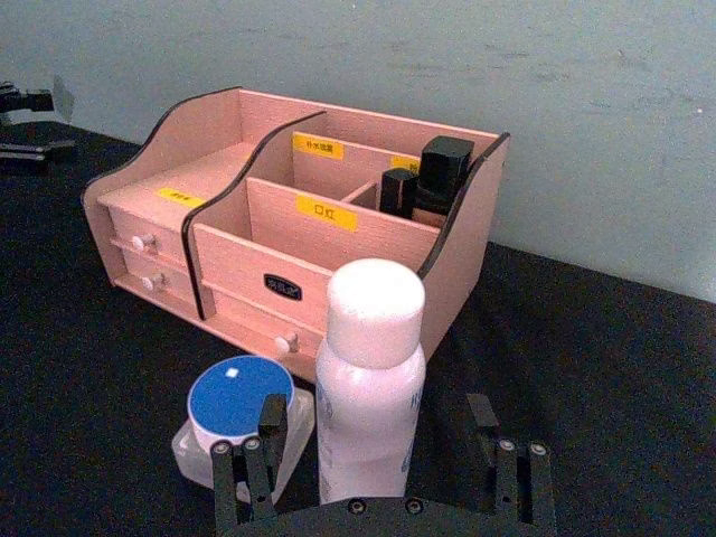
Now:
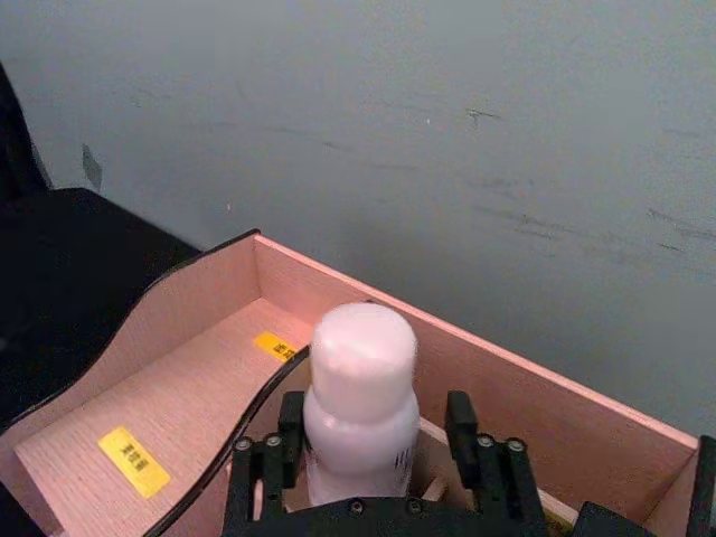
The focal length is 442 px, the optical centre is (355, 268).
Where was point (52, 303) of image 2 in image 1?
[58, 187]
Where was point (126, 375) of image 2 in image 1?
[160, 170]
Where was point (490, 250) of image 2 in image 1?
[399, 95]
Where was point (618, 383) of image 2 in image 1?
hidden
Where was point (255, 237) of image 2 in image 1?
[239, 90]
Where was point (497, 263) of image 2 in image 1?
[404, 104]
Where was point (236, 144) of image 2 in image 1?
[210, 51]
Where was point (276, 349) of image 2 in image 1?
hidden
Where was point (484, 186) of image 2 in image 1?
[391, 48]
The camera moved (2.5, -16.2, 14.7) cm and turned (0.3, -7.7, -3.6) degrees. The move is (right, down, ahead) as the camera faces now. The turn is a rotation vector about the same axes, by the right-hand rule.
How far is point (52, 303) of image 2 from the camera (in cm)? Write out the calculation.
In image 1: (58, 187)
Lens distortion: small
With the camera's turn undone = (58, 187) rotated by (-0.3, 7.7, 3.6) degrees = (143, 180)
Disparity in y = 180 - 303 = -123 px
Pixels from centre = 180 - 268 = -88 px
Depth = (focal length · move down - pixels from centre · move ahead) / disparity = (442 · (-16.2) - (-88) · 14.7) / (-123) = (-7160.4 - (-1293.6)) / (-123) = -5866.8 / (-123) = 47.7 cm
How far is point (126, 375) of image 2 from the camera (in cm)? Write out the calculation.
In image 1: (160, 170)
Lens distortion: small
With the camera's turn undone = (160, 170) rotated by (-0.3, 7.7, 3.6) degrees = (234, 167)
Disparity in y = 167 - 375 = -208 px
Pixels from centre = 167 - 268 = -101 px
Depth = (focal length · move down - pixels from centre · move ahead) / disparity = (442 · (-16.2) - (-101) · 14.7) / (-208) = (-7160.4 - (-1484.7)) / (-208) = -5675.7 / (-208) = 27.3 cm
